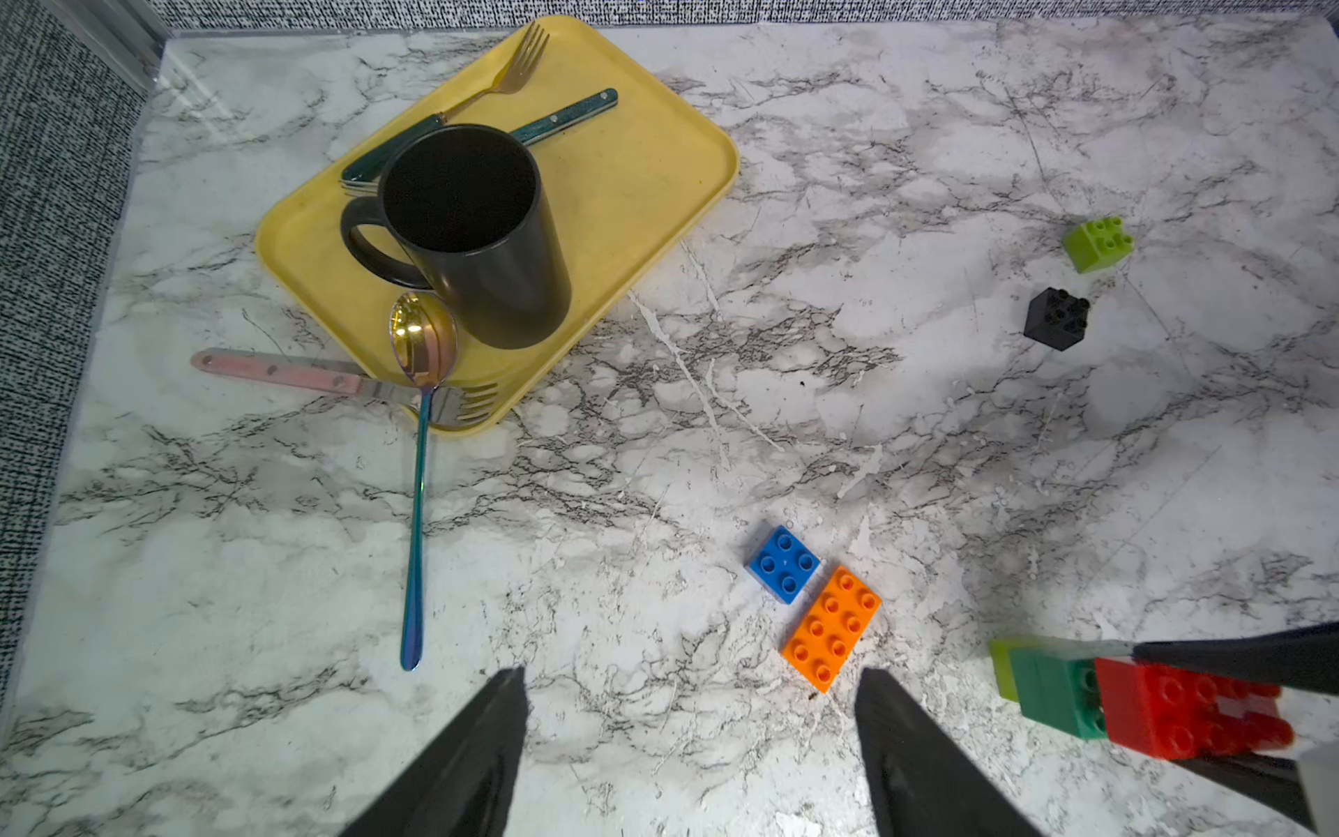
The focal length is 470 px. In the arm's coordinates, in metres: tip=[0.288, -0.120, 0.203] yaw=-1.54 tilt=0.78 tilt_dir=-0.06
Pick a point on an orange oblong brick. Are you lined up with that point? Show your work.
Orange oblong brick: at (833, 628)
Spot straight below the gripper: (656, 623)
Gap right in the image ≈ 0.103 m
Gap up in the image ≈ -0.003 m
Image right, in the arm's axes = (cos(yaw), sin(yaw)) = (cos(-1.54), sin(-1.54)) = (0.031, -1.000)
Image up, in the arm's axes = (-sin(yaw), cos(yaw)) = (1.000, 0.031)
Move = gap right · image right + gap up · image up = 0.103 · (0.031, -1.000) + (-0.003) · (1.000, 0.031) = (0.000, -0.103) m
New position = tip + move = (0.288, -0.120) + (0.000, -0.103) = (0.288, -0.223) m
Length of the move = √(0.000² + (-0.103)²) = 0.103 m
Lined up (within 0.02 m)? 0.103 ≥ 0.02, so no
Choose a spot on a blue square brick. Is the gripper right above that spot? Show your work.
Blue square brick: at (784, 564)
Spot straight below the gripper: (656, 623)
Gap right in the image ≈ 0.074 m
Gap up in the image ≈ 0.031 m
Image right, in the arm's axes = (cos(yaw), sin(yaw)) = (cos(-1.54), sin(-1.54)) = (0.031, -1.000)
Image up, in the arm's axes = (-sin(yaw), cos(yaw)) = (1.000, 0.031)
Move = gap right · image right + gap up · image up = 0.074 · (0.031, -1.000) + 0.031 · (1.000, 0.031) = (0.033, -0.073) m
New position = tip + move = (0.288, -0.120) + (0.033, -0.073) = (0.321, -0.193) m
Length of the move = √(0.033² + (-0.073)²) = 0.080 m
Lined up (within 0.02 m)? 0.080 ≥ 0.02, so no
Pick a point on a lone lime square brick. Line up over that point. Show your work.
Lone lime square brick: at (1100, 243)
Spot straight below the gripper: (656, 623)
Gap right in the image ≈ 0.331 m
Gap up in the image ≈ 0.248 m
Image right, in the arm's axes = (cos(yaw), sin(yaw)) = (cos(-1.54), sin(-1.54)) = (0.031, -1.000)
Image up, in the arm's axes = (-sin(yaw), cos(yaw)) = (1.000, 0.031)
Move = gap right · image right + gap up · image up = 0.331 · (0.031, -1.000) + 0.248 · (1.000, 0.031) = (0.258, -0.323) m
New position = tip + move = (0.288, -0.120) + (0.258, -0.323) = (0.546, -0.443) m
Length of the move = √(0.258² + (-0.323)²) = 0.413 m
Lined up before moving (within 0.02 m)? 0.413 ≥ 0.02, so no
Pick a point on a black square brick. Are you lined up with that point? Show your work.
Black square brick: at (1057, 319)
Spot straight below the gripper: (656, 623)
Gap right in the image ≈ 0.280 m
Gap up in the image ≈ 0.185 m
Image right, in the arm's axes = (cos(yaw), sin(yaw)) = (cos(-1.54), sin(-1.54)) = (0.031, -1.000)
Image up, in the arm's axes = (-sin(yaw), cos(yaw)) = (1.000, 0.031)
Move = gap right · image right + gap up · image up = 0.280 · (0.031, -1.000) + 0.185 · (1.000, 0.031) = (0.194, -0.274) m
New position = tip + move = (0.288, -0.120) + (0.194, -0.274) = (0.482, -0.394) m
Length of the move = √(0.194² + (-0.274)²) = 0.336 m
Lined up (within 0.02 m)? 0.336 ≥ 0.02, so no
